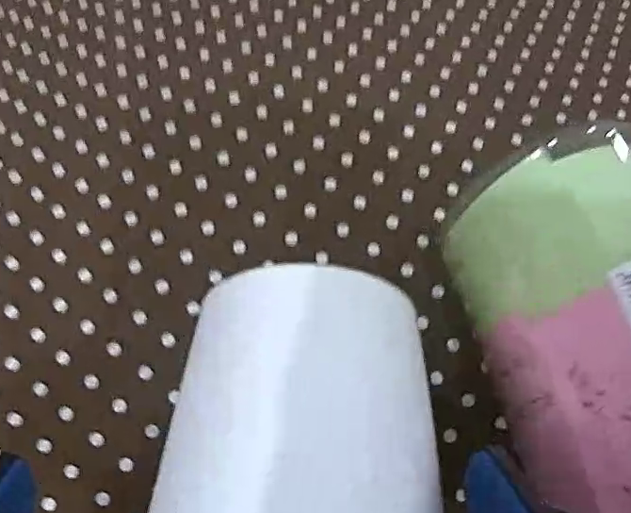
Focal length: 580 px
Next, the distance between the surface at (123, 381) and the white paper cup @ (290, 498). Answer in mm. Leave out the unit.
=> 82
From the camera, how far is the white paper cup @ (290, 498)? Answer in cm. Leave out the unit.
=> 9.4
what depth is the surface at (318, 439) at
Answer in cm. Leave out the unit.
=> 10.1
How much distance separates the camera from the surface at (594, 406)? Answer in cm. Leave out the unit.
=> 10.6
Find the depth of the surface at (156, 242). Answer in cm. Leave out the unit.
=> 17.8
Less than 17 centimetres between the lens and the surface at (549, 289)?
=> Yes
